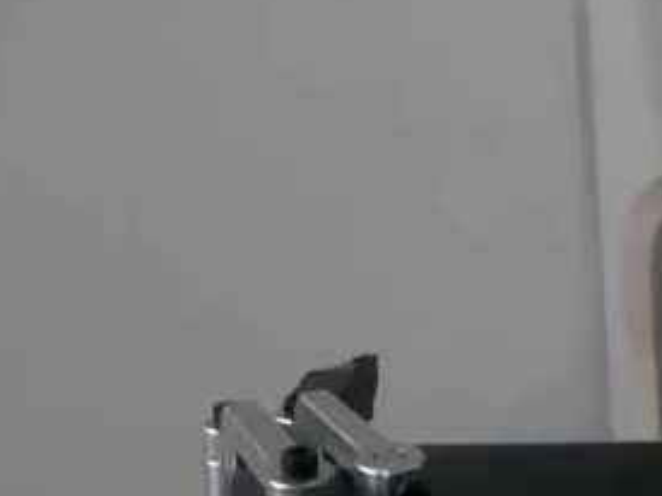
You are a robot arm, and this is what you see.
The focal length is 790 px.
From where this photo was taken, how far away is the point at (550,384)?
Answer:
about 54.5 centimeters
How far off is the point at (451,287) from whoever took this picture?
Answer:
about 53.6 centimeters
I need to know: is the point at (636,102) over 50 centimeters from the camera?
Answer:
no
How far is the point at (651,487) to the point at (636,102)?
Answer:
about 28.0 centimeters
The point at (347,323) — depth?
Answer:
about 54.8 centimeters
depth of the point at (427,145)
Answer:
about 51.6 centimeters
